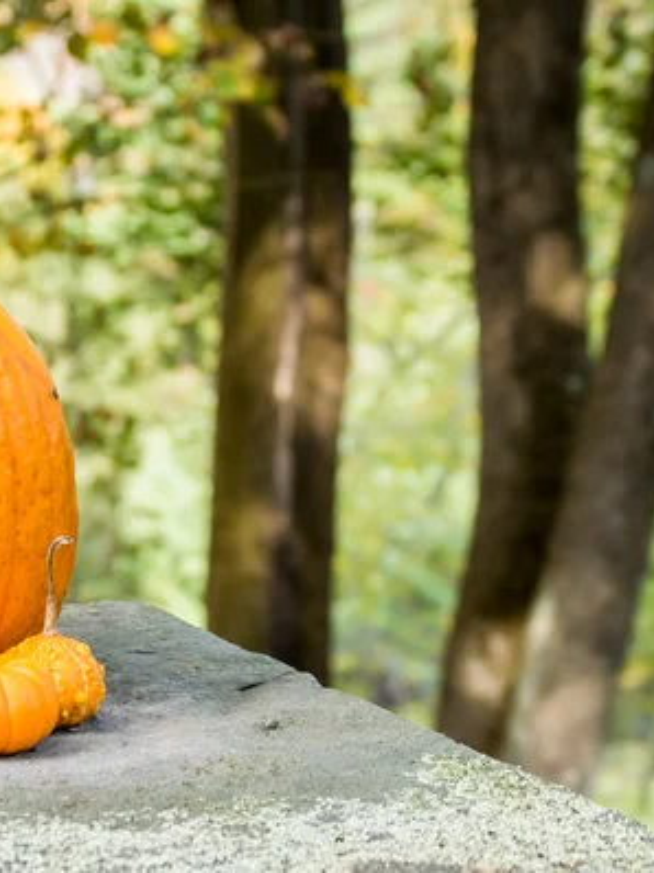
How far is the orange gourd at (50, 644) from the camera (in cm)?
231.1
